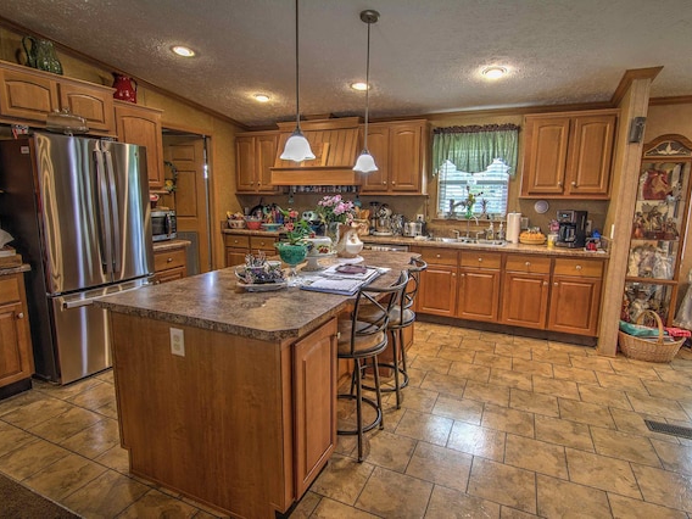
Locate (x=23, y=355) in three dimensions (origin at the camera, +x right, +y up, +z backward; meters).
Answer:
(-2.27, -0.67, -2.68)

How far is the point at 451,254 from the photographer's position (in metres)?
4.10

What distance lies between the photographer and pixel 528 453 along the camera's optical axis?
2178 millimetres

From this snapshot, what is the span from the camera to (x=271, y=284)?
1.99m

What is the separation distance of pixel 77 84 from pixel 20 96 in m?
0.44

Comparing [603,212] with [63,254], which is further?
[603,212]

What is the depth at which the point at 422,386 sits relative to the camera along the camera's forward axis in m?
2.92

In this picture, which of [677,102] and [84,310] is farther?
[677,102]

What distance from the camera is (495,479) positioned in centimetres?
198

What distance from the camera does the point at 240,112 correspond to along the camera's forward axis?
16.2 ft

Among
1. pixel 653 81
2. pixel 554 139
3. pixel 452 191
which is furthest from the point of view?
pixel 452 191

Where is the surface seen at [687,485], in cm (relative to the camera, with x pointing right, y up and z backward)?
(173, -115, -197)

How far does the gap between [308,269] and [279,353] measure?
1097 millimetres

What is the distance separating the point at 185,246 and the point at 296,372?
2990mm

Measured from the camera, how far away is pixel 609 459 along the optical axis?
2141 millimetres

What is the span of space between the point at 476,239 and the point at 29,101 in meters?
4.26

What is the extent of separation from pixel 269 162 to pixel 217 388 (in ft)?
13.7

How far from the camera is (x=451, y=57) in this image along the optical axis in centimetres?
302

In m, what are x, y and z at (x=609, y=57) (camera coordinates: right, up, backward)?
(1.97, 1.51, -2.90)

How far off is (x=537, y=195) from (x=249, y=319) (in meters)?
3.62

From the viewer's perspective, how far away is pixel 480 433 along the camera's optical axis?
236cm

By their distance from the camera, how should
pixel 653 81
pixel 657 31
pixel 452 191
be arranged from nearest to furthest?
pixel 657 31
pixel 653 81
pixel 452 191

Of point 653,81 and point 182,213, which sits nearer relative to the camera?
point 653,81
